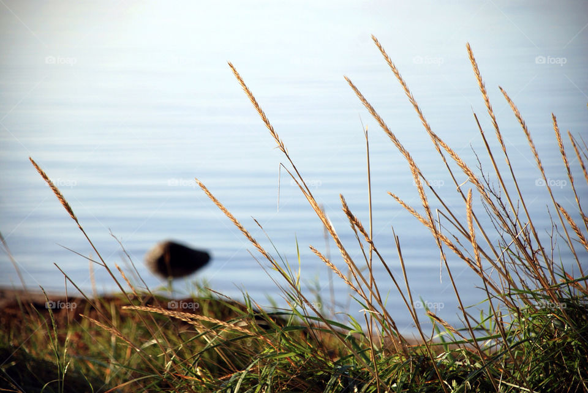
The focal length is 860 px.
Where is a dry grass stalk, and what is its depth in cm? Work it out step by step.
Position in the image: (549, 190)
Edges: (503, 89), (554, 281)
Size in pixels = sqrt((554 - 503)^2 + (281 - 89)^2) = 199 px
Real size ≈ 63.2 cm
Depth = focal length * real size / size in pixels = 860 * 63.2 / 199 = 273.1 cm
